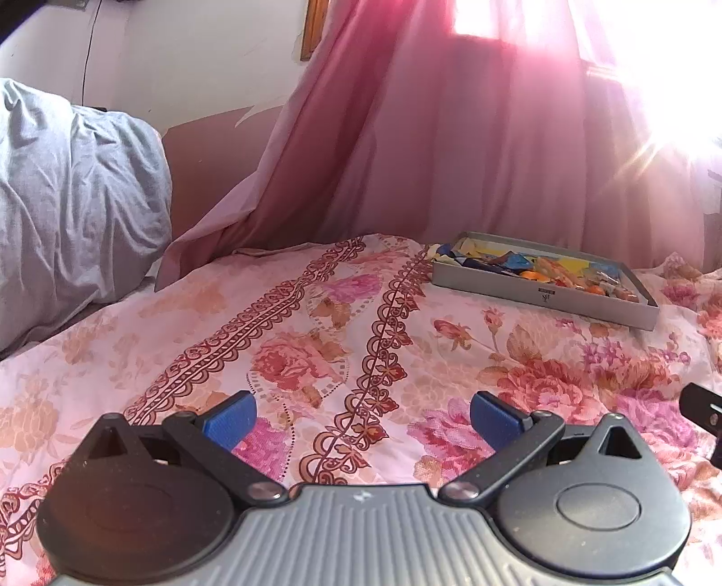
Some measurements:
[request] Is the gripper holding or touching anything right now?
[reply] No, its jaws are open and empty.
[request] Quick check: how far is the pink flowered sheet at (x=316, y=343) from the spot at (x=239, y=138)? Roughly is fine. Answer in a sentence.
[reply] The distance is about 76 cm.
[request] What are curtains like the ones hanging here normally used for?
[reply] They cover a window to block light and give privacy.
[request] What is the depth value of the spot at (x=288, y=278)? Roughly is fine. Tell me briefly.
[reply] About 56 cm.
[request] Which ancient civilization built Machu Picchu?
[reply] The Inca
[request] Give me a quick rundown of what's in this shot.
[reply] An open gripper faces a bed with a pink floral sheet, with a shallow open box of colorful items on it, a grey fabric-covered bundle to the left and sunlit pink curtains behind.
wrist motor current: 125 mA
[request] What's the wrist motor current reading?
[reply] The wrist motor current is 125 mA.
